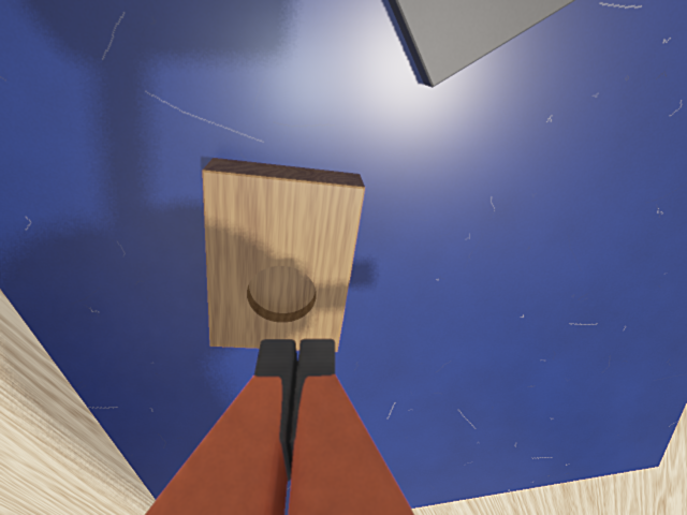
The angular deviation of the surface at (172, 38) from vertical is 90°.
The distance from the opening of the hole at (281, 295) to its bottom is 0.6 cm.
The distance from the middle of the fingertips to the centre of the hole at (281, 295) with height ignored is 1.0 cm.
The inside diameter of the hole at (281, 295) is 2.5 cm.
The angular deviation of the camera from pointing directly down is 30°.
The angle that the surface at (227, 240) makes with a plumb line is 90°.
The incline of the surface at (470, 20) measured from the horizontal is 0°.
